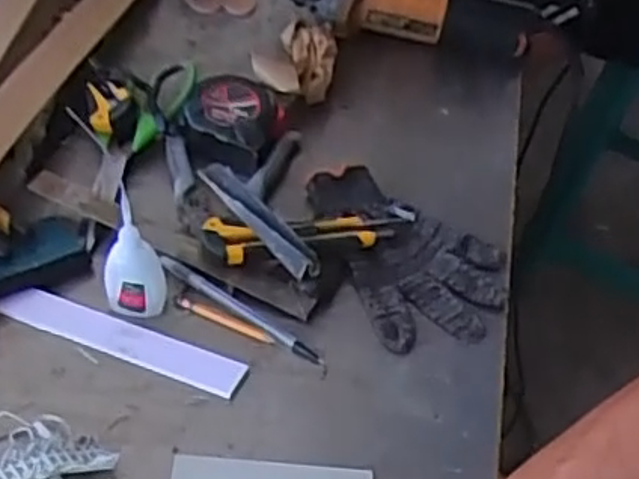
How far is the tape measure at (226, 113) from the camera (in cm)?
79.1
